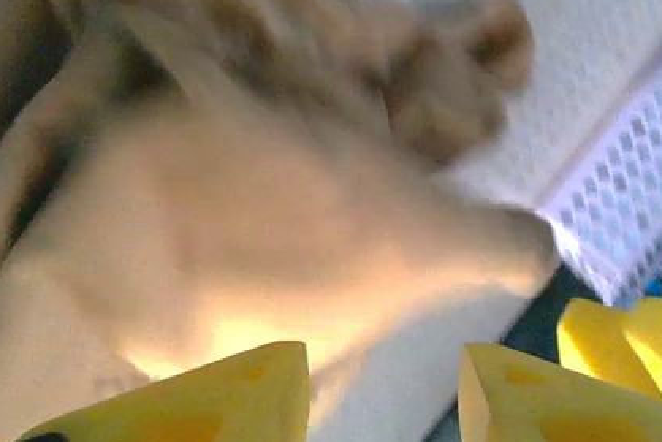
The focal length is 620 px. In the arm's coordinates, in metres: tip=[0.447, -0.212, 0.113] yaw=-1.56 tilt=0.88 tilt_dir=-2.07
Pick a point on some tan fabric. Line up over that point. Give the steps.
Tan fabric: pixel (257, 122)
Spot straight below the gripper: (127, 125)
Gap right in the picture ≈ 0.024 m
Gap up in the picture ≈ -0.008 m
Picture right, in the arm's axes = (cos(yaw), sin(yaw)) = (cos(-1.56), sin(-1.56)) = (0.011, -1.000)
Picture up, in the arm's axes = (-sin(yaw), cos(yaw)) = (1.000, 0.011)
Move = gap right × picture right + gap up × picture up = 0.024 × (0.011, -1.000) + (-0.008) × (1.000, 0.011) = (-0.008, -0.024) m
Goal = tip + move = (0.447, -0.212) + (-0.008, -0.024) = (0.439, -0.236) m
Distance to move = √((-0.008)² + (-0.024)²) = 0.025 m
Lined up to begin with (within 0.02 m)? 0.025 ≥ 0.02, so no
